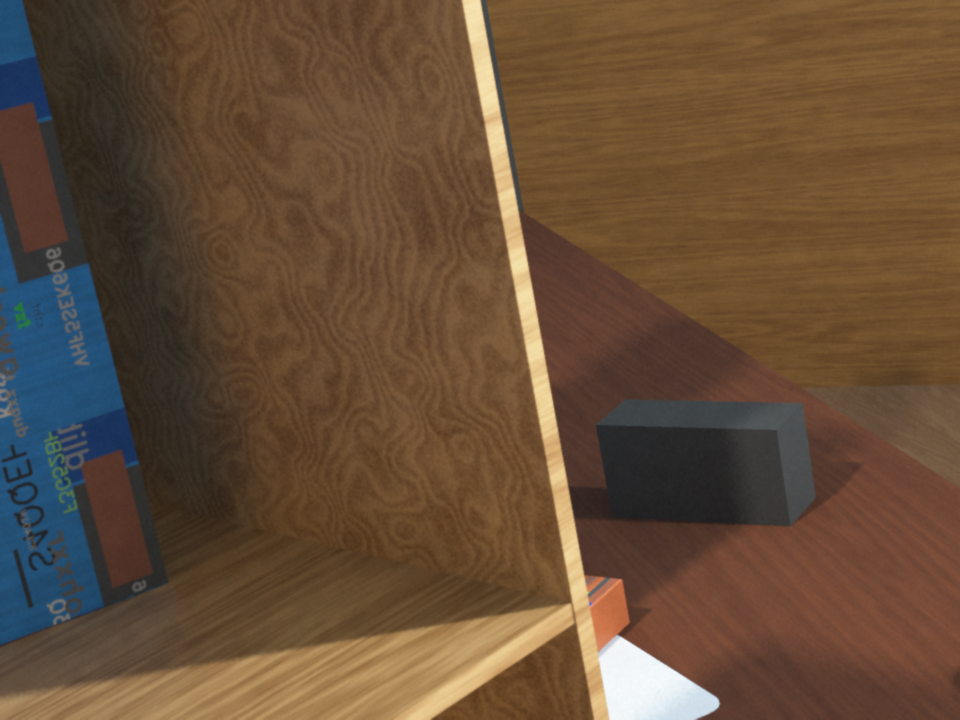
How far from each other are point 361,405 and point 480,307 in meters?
0.068

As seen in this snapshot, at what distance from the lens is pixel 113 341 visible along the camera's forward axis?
2.199 ft

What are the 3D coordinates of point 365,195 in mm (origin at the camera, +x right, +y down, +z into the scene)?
(-32, -46, 554)

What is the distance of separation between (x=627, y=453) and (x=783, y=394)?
0.211 metres

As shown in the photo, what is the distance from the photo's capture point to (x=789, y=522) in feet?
3.817

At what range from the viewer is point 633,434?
1196mm

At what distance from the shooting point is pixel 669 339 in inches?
60.28

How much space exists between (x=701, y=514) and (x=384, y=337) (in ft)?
2.132

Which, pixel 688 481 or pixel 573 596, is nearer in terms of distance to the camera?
pixel 573 596

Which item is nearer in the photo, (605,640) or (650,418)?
(605,640)

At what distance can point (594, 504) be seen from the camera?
4.098 feet

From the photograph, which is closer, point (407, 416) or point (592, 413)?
point (407, 416)

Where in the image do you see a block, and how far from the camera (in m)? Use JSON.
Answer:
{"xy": [707, 461], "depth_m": 1.176}

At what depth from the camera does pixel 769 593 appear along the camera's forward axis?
1.086 metres

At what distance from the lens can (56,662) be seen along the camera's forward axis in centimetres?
57.9

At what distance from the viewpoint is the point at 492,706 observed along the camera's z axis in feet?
1.956

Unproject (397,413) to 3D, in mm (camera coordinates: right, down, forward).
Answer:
(-24, 16, 578)
